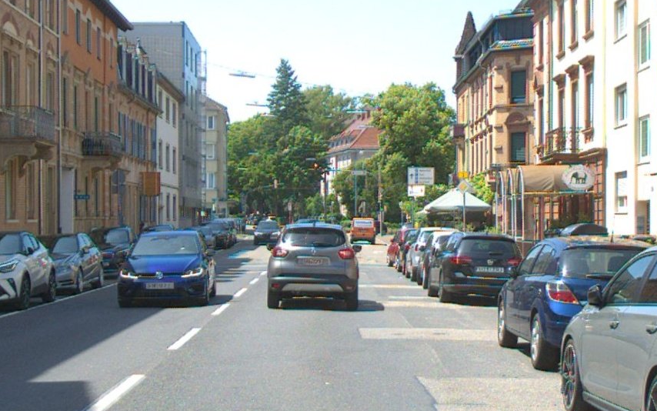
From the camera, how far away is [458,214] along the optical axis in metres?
72.7

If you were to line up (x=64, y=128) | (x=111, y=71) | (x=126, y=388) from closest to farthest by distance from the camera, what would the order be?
1. (x=126, y=388)
2. (x=64, y=128)
3. (x=111, y=71)

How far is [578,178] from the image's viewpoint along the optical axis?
143 ft

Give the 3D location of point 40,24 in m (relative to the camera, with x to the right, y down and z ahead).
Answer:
(-10.15, -6.08, 44.14)

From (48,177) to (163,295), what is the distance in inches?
878

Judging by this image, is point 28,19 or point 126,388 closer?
point 126,388

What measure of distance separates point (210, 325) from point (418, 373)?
22.5 ft

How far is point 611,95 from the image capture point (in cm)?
4198

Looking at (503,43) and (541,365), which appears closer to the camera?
(541,365)

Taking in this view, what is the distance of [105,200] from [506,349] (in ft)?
141

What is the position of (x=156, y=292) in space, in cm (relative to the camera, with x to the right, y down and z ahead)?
(-339, 163, 2460)

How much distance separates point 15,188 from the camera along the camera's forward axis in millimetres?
40550

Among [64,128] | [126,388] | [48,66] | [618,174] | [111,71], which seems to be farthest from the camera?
[111,71]

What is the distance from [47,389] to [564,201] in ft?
135

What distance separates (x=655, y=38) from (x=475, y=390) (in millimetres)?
25954

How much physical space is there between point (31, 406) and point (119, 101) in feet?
169

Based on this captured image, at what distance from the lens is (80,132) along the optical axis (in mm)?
52071

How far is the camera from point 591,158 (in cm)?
4470

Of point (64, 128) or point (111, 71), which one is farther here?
point (111, 71)

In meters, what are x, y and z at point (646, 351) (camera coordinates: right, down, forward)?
(1.94, 0.85, 7.53)

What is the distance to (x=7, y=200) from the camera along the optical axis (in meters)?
40.3

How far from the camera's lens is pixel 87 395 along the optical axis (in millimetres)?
11527

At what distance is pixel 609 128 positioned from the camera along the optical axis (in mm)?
42426
